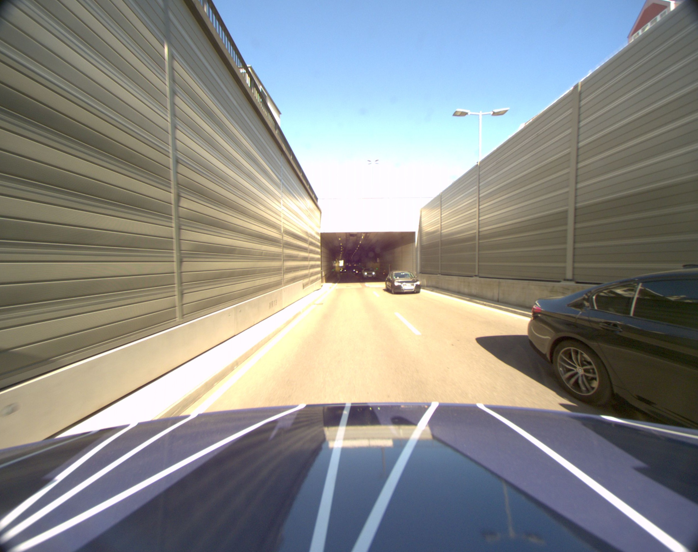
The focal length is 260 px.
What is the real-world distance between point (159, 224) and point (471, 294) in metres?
12.0

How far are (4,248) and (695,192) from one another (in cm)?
875

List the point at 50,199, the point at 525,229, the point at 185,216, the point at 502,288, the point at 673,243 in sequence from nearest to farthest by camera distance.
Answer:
the point at 50,199
the point at 185,216
the point at 673,243
the point at 525,229
the point at 502,288

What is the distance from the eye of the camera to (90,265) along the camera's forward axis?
263cm

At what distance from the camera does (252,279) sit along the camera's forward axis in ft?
22.6

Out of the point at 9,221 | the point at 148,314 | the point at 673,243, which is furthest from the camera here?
the point at 673,243

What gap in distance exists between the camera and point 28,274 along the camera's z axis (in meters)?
2.11

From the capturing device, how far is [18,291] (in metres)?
2.06

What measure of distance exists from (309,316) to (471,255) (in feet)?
26.8

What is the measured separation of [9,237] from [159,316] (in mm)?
1778

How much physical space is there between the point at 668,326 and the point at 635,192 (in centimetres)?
341

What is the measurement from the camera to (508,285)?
9.05m

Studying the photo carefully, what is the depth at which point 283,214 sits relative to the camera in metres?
10.0

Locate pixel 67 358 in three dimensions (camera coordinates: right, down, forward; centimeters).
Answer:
(-264, 77, 240)

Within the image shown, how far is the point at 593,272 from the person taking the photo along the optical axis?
238 inches

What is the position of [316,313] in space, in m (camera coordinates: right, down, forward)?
(-1.31, 1.50, 10.24)

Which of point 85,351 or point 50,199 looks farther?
point 85,351

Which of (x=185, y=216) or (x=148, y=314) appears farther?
(x=185, y=216)

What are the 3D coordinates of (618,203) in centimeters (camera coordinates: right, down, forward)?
(573, -154, 546)

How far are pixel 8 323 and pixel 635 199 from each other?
9137 millimetres

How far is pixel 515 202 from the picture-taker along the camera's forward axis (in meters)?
8.91

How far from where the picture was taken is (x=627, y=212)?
525 cm

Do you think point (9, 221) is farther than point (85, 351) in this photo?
No
